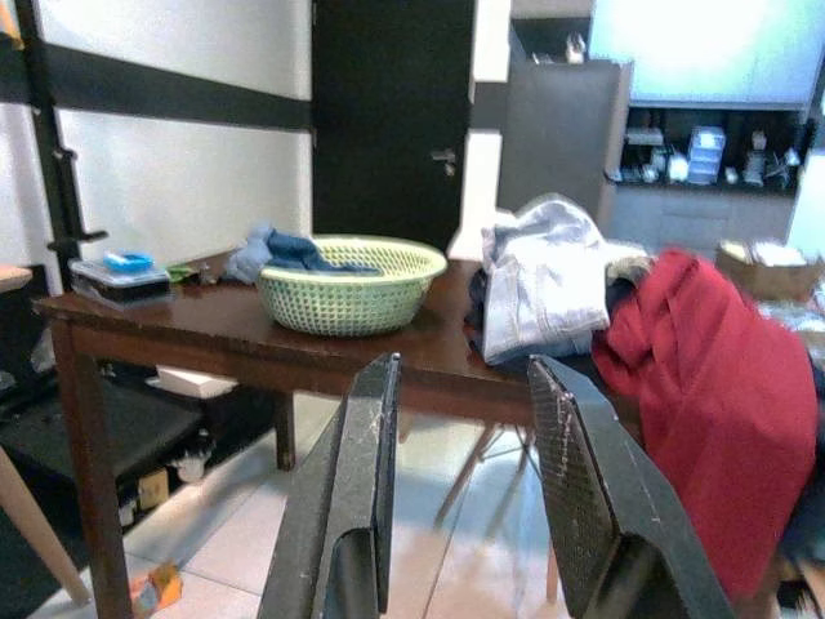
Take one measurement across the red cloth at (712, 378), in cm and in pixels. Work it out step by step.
Actual size ≈ 24.1 cm
Edge pixels: (651, 270), (789, 512)
Apparent size = √((789 − 651)² + (512 − 270)²) = 279 px
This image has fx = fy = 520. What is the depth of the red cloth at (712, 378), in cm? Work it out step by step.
Distance from the camera = focal length × actual size ÷ apparent size = 520 × 24.1 ÷ 279 = 44.9 cm
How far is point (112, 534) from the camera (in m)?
0.856
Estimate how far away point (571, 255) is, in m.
0.580
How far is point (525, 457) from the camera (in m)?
1.484
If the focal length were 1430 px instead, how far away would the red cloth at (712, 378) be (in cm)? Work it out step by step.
Distance from the camera = focal length × actual size ÷ apparent size = 1430 × 24.1 ÷ 279 = 123.5 cm
